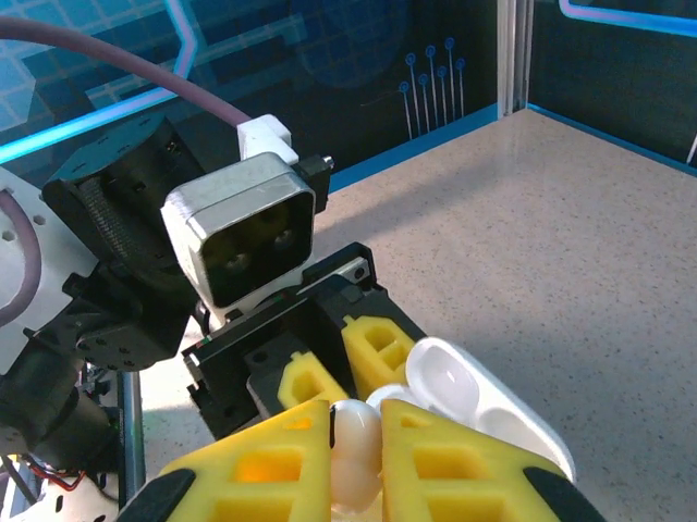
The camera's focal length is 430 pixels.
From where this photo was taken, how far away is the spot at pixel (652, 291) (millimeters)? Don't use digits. Four hundred eighteen millimetres
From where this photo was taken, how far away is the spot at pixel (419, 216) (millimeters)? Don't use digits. Five hundred eighty-five millimetres
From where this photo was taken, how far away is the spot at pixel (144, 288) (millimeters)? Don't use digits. Two hundred forty-seven millimetres
